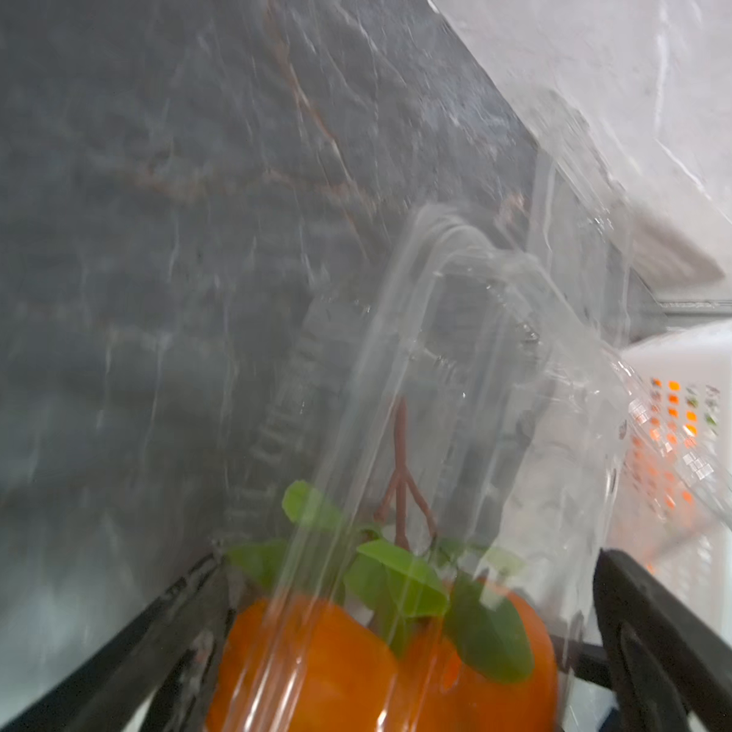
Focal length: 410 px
How far does the TCP still need to travel forward to reach the level of the white basket seen at 696,364? A rough figure will do. -> 22 cm
State the lateral offset of the white basket seen at 696,364 with respect to the gripper tips. A rough figure will do. -> right by 22 cm
